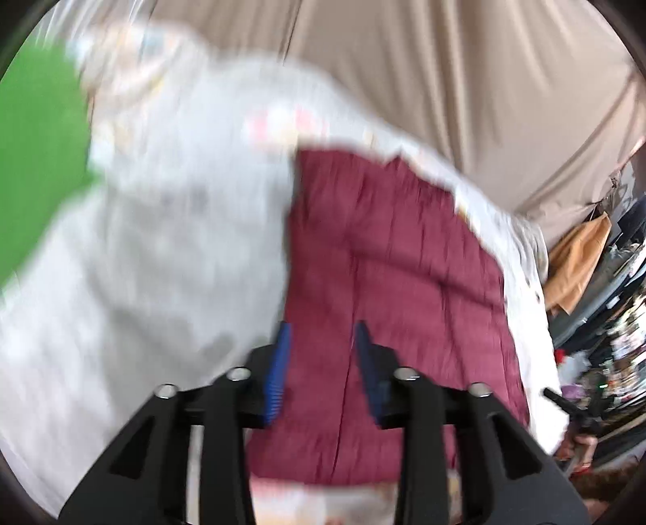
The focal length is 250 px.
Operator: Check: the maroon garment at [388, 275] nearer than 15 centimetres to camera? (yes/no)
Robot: No.
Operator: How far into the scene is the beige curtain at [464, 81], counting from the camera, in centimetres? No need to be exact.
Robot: Depth: 41 centimetres.
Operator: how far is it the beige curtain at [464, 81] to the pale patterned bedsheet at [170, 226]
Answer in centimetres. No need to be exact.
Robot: Looks like 68 centimetres.
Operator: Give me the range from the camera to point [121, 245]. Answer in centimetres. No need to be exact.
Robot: Around 20 centimetres.
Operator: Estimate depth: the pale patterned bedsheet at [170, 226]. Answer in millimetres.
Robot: I'd estimate 240 millimetres.
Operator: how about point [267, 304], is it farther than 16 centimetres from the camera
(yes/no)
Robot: Yes.
